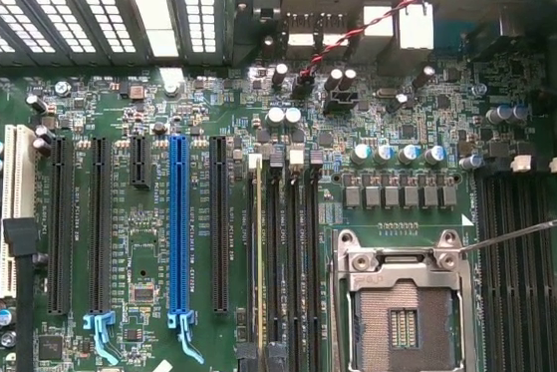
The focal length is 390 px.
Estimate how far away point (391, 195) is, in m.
0.21
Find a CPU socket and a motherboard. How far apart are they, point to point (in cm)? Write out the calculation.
CPU socket: pixel (403, 300), depth ~ 20.4 cm
Motherboard: pixel (219, 210), depth ~ 20.5 cm
Gap across the image ~ 10.6 cm
Depth gap = 20.5 - 20.4 = 0.1 cm
Straight-line distance = sqrt(gap across the image**2 + depth gap**2) = sqrt(10.6**2 + 0.1**2) = 10.6 cm
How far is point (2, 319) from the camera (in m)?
0.19
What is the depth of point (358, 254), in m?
0.20
